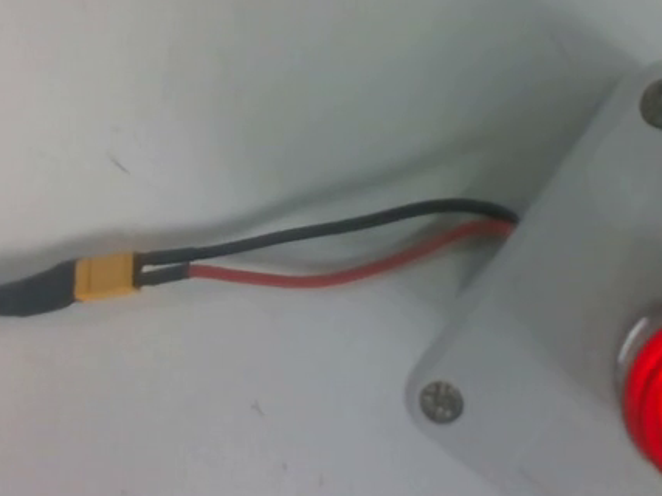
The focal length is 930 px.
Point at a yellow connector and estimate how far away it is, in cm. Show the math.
Location: (107, 276)
Endpoints: (101, 255), (107, 298)
Apparent span = √((107 - 101)² + (298 - 255)²) = 43 px
Physical span ≈ 1.0 cm
Distance from the camera = focal length · physical span / apparent span = 930 · 1.0 / 43 = 21.6 cm
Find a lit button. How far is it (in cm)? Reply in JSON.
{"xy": [659, 386], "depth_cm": 12.7}
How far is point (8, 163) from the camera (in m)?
0.232
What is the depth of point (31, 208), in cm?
23.1
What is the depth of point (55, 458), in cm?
23.7
